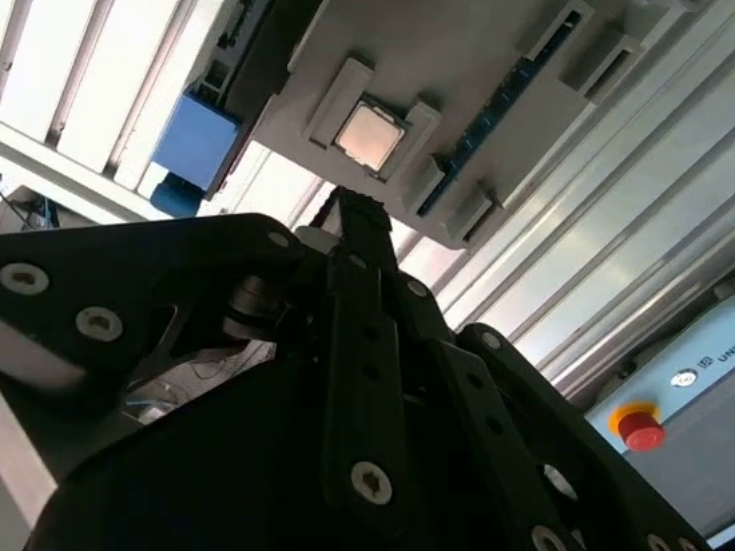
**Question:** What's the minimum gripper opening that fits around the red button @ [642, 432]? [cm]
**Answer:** 2.6cm

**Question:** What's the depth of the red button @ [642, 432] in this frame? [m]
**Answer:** 0.384m

